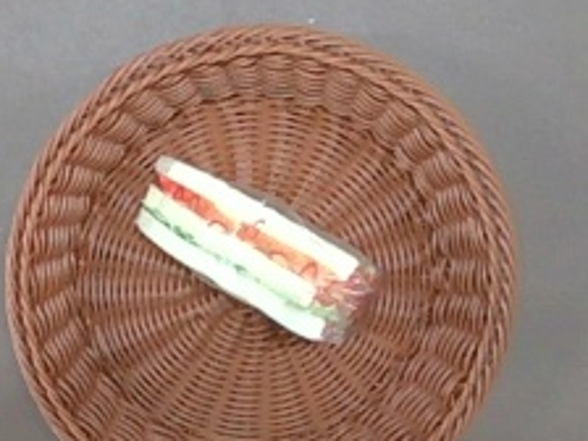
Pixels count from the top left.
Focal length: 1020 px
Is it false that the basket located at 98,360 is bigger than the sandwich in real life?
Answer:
No.
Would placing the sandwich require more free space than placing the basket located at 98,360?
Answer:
No.
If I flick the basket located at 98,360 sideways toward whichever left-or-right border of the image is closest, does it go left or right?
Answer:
Left.
